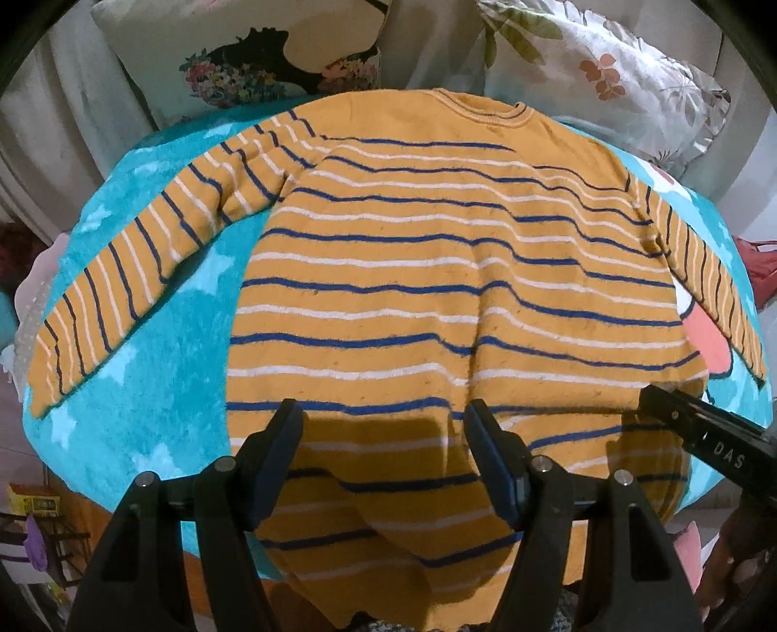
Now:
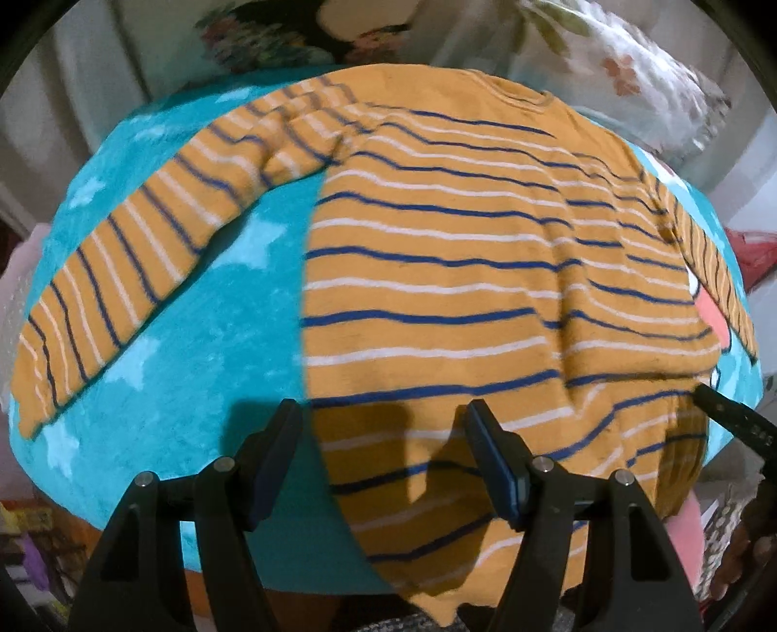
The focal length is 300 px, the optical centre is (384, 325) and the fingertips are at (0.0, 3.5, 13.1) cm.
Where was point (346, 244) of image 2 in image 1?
[270, 276]
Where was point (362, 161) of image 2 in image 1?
[298, 197]
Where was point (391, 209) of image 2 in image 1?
[317, 241]
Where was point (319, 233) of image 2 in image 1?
[251, 265]
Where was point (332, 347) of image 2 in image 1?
[246, 362]
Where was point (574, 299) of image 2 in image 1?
[488, 324]
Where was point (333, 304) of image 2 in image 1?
[251, 327]
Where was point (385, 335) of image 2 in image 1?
[285, 354]
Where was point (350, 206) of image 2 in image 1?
[280, 241]
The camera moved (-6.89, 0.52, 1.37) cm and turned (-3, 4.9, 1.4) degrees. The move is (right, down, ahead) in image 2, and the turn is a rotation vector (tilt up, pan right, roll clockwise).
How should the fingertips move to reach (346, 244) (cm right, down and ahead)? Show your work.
Match in image 1: (270, 276)
Lens distortion: too large to triangulate
Depth ≈ 15.9 cm
Right of the camera = (x - centre x) * depth / focal length = (346 - 384) * 15.9 / 300 = -2.0 cm
Down from the camera = (y - centre y) * depth / focal length = (244 - 325) * 15.9 / 300 = -4.3 cm
From the fingertips = (right, down, depth) - fingertips = (-2.0, -4.3, 15.9) - (0.0, 3.5, 13.1) = (-2.0, -7.8, 2.8) cm
If I closed now, would that point be between the fingertips? no
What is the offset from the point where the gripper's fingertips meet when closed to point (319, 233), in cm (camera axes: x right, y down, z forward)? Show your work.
Match in image 1: (251, 265)
Lens distortion: too large to triangulate
Depth ≈ 16.3 cm
Right of the camera ≈ -3.7 cm
Down from the camera ≈ -5.3 cm
From the fingertips = (right, down, depth) - fingertips = (-3.7, -5.3, 16.3) - (0.0, 3.5, 13.1) = (-3.7, -8.8, 3.2) cm
If I closed now, would that point be between the fingertips? no
